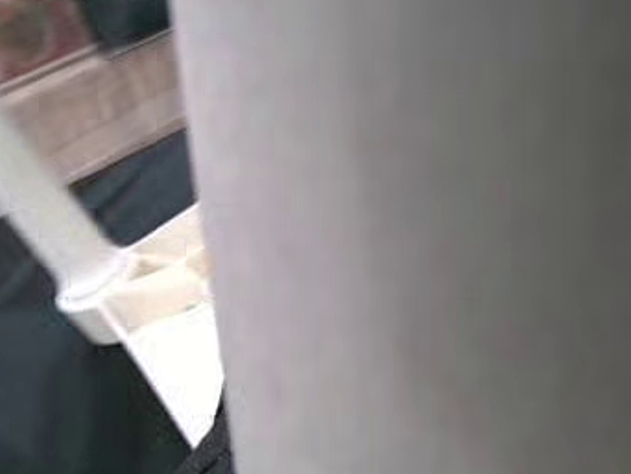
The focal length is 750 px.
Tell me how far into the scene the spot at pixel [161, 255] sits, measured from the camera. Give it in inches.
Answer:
18.5 in
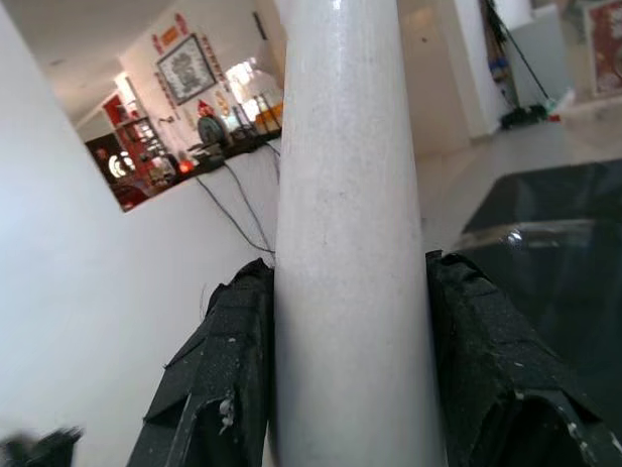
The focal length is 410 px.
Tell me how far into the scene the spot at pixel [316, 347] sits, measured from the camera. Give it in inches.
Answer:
3.0 in
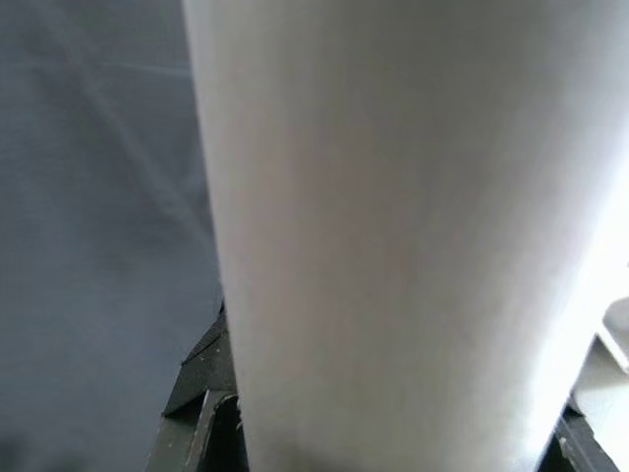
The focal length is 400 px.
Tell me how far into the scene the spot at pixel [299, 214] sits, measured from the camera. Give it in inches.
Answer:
1.7 in
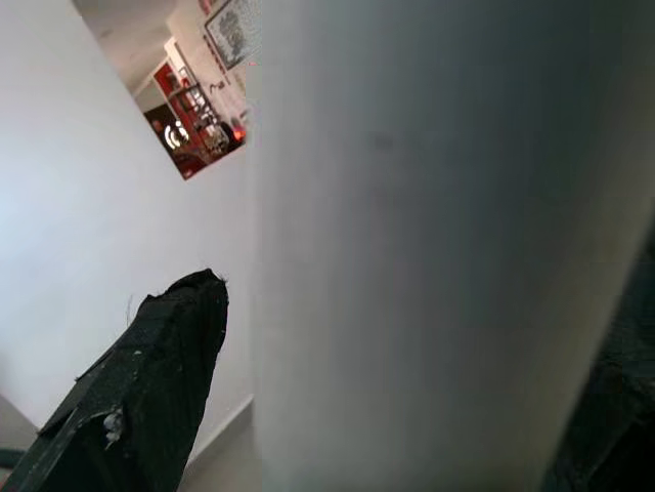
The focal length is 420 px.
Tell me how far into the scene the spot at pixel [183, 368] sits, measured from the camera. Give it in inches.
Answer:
2.9 in
